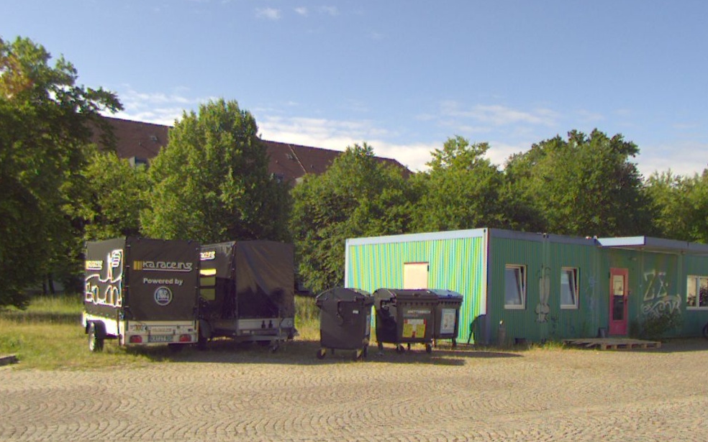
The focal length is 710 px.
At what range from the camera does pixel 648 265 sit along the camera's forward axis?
23816mm

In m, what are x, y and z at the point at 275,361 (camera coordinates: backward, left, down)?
(-12.76, 1.45, 2.47)

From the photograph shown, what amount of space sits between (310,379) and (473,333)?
8992 millimetres

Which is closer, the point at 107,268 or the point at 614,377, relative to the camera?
the point at 614,377

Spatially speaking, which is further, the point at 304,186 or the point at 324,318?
the point at 304,186

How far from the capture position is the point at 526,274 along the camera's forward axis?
19919 mm

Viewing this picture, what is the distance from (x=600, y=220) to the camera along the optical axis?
55227 mm

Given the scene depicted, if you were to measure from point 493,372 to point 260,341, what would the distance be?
21.0 feet

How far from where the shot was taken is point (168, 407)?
26.8 feet

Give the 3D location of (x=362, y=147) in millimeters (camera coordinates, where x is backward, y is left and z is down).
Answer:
(-69739, -801, -6722)

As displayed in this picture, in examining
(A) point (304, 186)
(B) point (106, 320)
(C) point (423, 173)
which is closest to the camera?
(B) point (106, 320)

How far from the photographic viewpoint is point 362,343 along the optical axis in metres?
15.2

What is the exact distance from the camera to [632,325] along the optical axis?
22.8m

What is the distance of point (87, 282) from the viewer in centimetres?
1532

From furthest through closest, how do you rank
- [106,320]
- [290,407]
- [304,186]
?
[304,186], [106,320], [290,407]

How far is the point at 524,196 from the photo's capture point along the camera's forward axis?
157 ft

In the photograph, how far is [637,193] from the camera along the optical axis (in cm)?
5984

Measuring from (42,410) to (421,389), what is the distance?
5.19 meters

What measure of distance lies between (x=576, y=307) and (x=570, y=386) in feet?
34.9

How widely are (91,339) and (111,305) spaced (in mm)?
1238

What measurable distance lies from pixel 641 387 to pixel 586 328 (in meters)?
10.6

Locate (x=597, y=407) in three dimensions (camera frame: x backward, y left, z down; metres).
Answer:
(-9.28, -3.19, 2.35)

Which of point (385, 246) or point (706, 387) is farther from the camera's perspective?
point (385, 246)
